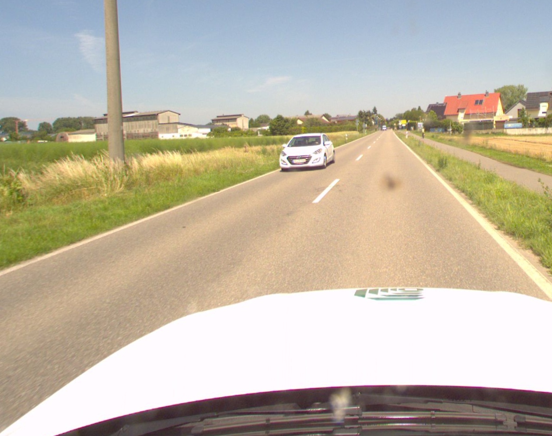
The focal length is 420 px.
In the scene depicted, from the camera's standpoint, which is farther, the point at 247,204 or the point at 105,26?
the point at 105,26

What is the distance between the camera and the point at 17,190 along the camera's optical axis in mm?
11525

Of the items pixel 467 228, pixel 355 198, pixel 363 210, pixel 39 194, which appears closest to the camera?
pixel 467 228

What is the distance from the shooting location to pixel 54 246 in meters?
7.34

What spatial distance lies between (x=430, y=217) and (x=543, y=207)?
1868 millimetres

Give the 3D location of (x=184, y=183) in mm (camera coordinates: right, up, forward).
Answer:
(-2709, 1152, 14517)

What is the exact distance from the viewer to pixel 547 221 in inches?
204

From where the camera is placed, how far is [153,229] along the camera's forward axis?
26.3 feet

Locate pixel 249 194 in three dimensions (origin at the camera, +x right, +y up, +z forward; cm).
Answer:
(-58, 58, 1107)

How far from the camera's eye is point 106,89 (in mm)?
12959

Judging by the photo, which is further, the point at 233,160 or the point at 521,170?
the point at 233,160

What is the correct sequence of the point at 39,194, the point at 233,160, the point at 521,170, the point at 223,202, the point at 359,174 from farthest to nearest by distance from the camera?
1. the point at 233,160
2. the point at 521,170
3. the point at 359,174
4. the point at 39,194
5. the point at 223,202

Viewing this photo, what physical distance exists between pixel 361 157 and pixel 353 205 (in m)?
14.1

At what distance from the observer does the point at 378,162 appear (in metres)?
18.4

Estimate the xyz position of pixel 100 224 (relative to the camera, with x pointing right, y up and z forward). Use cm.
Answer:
(-286, -3, 843)

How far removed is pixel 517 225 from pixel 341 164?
515 inches

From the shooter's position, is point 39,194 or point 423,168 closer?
point 39,194

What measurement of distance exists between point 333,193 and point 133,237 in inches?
178

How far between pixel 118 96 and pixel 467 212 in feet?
33.9

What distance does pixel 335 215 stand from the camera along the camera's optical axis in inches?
300

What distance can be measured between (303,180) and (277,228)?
6.49 meters

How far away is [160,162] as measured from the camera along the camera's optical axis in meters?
14.9

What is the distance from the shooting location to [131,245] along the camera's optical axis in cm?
700
